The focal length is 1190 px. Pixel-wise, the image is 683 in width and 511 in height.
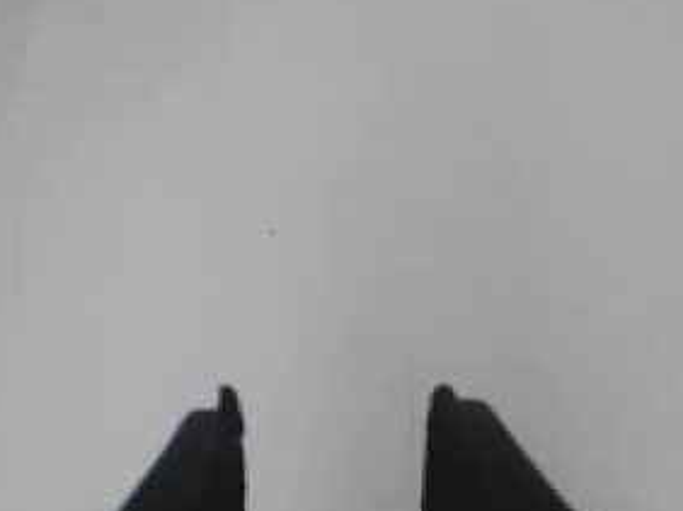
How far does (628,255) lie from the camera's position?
15.80 inches

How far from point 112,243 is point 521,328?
0.139 meters

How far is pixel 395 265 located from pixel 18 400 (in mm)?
128

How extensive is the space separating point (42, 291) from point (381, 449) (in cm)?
12.3

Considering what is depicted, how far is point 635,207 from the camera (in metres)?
0.413

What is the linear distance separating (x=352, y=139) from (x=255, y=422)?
0.381ft

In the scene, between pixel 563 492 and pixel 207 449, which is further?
pixel 563 492

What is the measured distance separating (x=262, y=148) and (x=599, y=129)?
123 mm

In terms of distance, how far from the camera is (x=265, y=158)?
42.2 cm

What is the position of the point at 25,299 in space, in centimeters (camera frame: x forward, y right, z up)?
(38.9, -10.3, -1.4)

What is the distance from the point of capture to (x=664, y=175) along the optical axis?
42.1 cm

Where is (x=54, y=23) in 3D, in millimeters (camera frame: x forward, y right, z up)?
(458, -111, 90)

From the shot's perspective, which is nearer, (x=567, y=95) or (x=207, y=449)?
(x=207, y=449)

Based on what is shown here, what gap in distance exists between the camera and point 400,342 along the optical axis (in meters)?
0.381

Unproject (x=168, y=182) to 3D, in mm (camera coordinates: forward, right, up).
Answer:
(415, -61, 26)

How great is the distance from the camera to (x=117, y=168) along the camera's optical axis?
1.376ft

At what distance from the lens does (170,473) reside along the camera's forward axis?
0.332 feet

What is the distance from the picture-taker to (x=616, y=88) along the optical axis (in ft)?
1.455

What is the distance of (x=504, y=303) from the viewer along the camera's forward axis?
0.390 meters

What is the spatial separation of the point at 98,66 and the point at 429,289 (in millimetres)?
155
